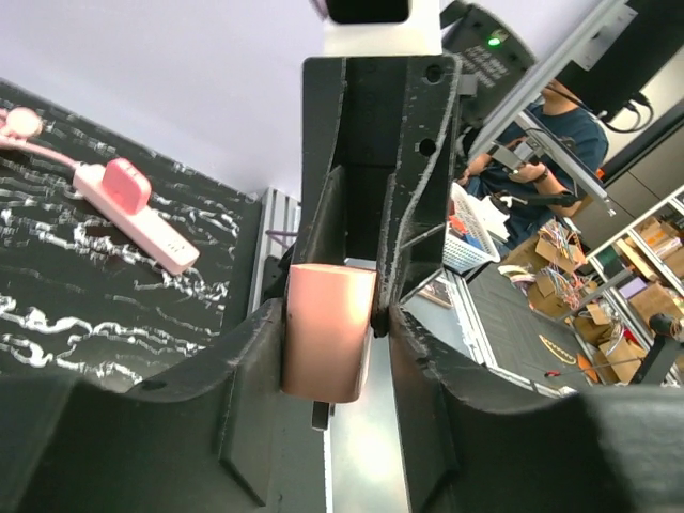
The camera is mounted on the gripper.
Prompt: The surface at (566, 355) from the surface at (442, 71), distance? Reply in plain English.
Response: The segment joining the surface at (566, 355) and the surface at (442, 71) has a length of 144.0in.

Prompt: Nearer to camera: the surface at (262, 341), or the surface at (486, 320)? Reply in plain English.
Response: Looking at the surface at (262, 341) and the surface at (486, 320), what sits nearer the lens is the surface at (262, 341).

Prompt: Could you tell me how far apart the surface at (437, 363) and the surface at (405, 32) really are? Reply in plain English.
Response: The real-world distance between the surface at (437, 363) and the surface at (405, 32) is approximately 6.7in.

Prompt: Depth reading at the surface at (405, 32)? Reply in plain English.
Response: Seen from the camera, the surface at (405, 32) lies at a depth of 8.0in.

